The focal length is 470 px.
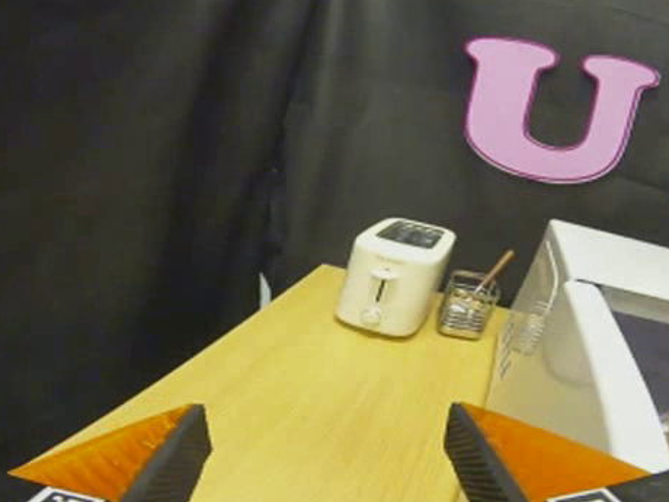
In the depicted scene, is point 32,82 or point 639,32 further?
point 639,32

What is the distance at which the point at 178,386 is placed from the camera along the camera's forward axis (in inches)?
19.20

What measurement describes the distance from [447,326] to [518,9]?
0.61m

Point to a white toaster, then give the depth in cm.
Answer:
(394,277), 61.4 cm

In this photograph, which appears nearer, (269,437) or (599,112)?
(269,437)

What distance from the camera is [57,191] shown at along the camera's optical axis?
468mm

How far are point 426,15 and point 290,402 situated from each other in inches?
28.61

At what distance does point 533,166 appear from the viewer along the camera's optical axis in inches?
28.02

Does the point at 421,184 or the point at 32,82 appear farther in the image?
the point at 421,184

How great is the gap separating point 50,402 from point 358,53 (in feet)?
2.66

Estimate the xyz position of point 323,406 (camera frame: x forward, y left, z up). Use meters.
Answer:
(0.502, 0.012, -0.201)

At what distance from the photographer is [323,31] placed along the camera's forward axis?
2.470ft

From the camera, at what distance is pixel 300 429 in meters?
0.45

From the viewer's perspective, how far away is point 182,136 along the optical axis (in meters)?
0.61

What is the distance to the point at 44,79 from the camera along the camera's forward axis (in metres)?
0.40

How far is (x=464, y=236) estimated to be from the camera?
0.81 metres

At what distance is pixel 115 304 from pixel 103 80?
344 millimetres

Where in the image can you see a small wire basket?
(469,303)

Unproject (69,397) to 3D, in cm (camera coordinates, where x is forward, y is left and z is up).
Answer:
(56.2, 38.2, -24.3)
